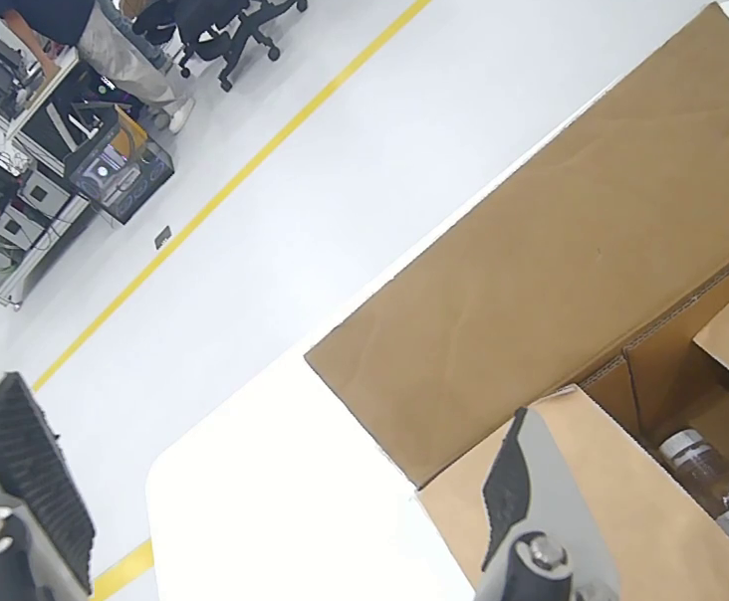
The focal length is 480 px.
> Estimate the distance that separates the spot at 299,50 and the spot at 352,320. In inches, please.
101.2 inches.
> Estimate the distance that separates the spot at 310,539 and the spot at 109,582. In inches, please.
54.6 inches.
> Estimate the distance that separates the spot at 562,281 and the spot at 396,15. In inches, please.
88.4 inches.
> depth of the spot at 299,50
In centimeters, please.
254.0 centimeters.
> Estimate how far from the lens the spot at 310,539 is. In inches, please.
19.6 inches.
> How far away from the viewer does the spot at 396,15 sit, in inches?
87.3 inches.
